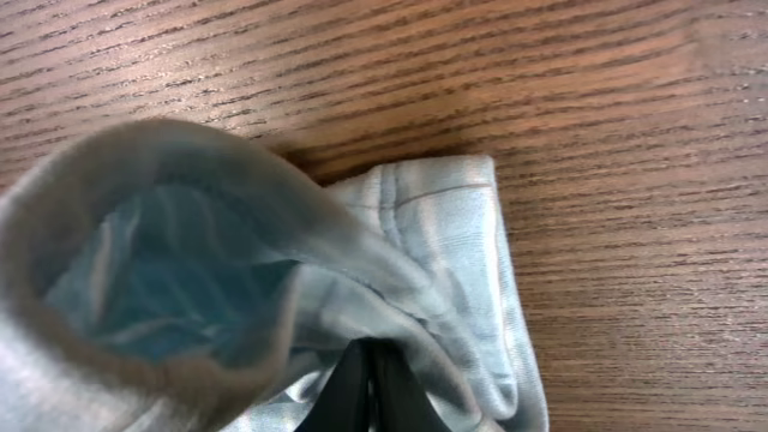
Prompt: Move the jaws to point at the cloth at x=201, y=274: how far each way?
Response: 0.042 meters left, 0.021 meters up

Prompt: How far does the camera sit from the cloth?
Response: 0.090 meters

